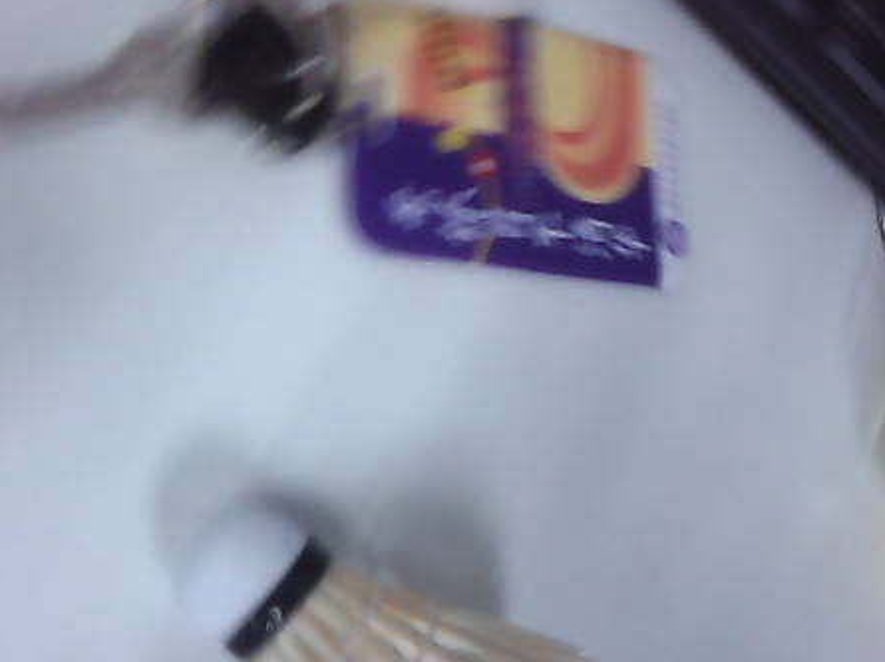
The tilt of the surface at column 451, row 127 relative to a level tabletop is 1°.
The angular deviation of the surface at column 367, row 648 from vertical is 44°.
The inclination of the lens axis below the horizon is 56°.
